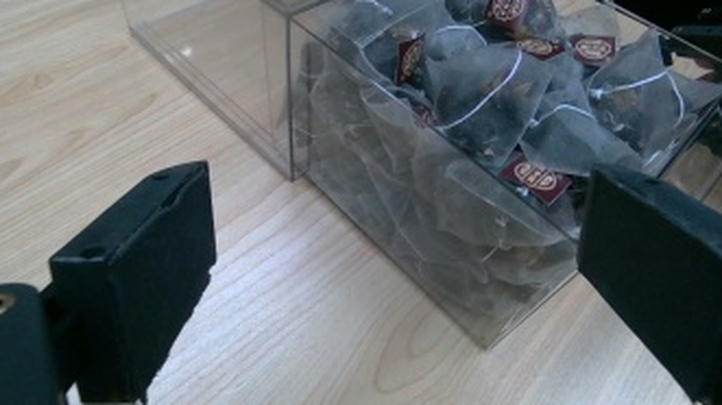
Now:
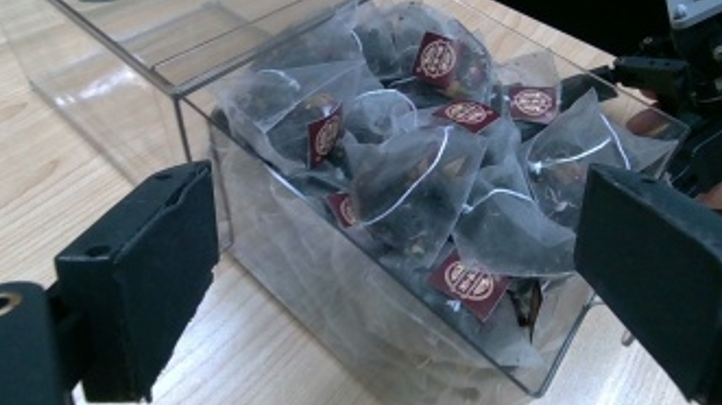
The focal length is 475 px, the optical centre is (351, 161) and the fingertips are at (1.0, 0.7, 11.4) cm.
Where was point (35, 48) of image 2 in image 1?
[138, 0]
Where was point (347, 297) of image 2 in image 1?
[422, 201]
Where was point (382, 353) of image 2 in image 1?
[448, 253]
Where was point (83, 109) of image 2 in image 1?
[178, 52]
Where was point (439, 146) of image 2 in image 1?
[511, 68]
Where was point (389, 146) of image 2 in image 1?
[467, 65]
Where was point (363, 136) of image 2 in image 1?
[442, 60]
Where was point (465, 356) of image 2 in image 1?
[534, 231]
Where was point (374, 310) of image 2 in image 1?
[448, 204]
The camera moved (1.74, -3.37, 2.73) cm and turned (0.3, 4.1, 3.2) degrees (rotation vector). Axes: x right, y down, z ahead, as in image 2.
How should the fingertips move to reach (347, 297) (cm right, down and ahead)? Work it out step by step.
In image 1: (422, 201)
Lens distortion: small
Corrected for the turn = (422, 201) rotated by (-0.3, -4.1, -3.2) degrees = (390, 200)
Disparity in y = 200 − 297 = -97 px
Pixels from centre = 200 − 161 = 39 px
Depth = (focal length × move down − pixels from centre × move ahead) / disparity = (475 × (-3.37) − 39 × 2.73) / (-97) = (-1600.75 − 106.47) / (-97) = -1707.22 / (-97) = 17.6 cm
Right of the camera = (x − centre x) × depth / focal length = (347 − 351) × 17.6 / 475 = -0.1 cm
Down from the camera = (y − centre y) × depth / focal length = (297 − 161) × 17.6 / 475 = 5.0 cm
Offset = (right, down, depth) − fingertips = (-0.1, 5.0, 17.6) − (1.0, 0.7, 11.4) = (-1.1, 4.3, 6.2) cm
Would the fingertips close on that exact spot? no
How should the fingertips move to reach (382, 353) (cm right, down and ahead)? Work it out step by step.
In image 1: (448, 253)
Lens distortion: small
Corrected for the turn = (448, 253) rotated by (-0.3, -4.1, -3.2) degrees = (418, 250)
Disparity in y = 250 − 353 = -103 px
Pixels from centre = 250 − 161 = 89 px
Depth = (focal length × move down − pixels from centre × move ahead) / disparity = (475 × (-3.37) − 89 × 2.73) / (-103) = (-1600.75 − 242.97) / (-103) = -1843.72 / (-103) = 17.9 cm
Right of the camera = (x − centre x) × depth / focal length = (382 − 351) × 17.9 / 475 = 1.2 cm
Down from the camera = (y − centre y) × depth / focal length = (353 − 161) × 17.9 / 475 = 7.2 cm
Offset = (right, down, depth) − fingertips = (1.2, 7.2, 17.9) − (1.0, 0.7, 11.4) = (0.2, 6.5, 6.5) cm
Would the fingertips close on that exact spot? no
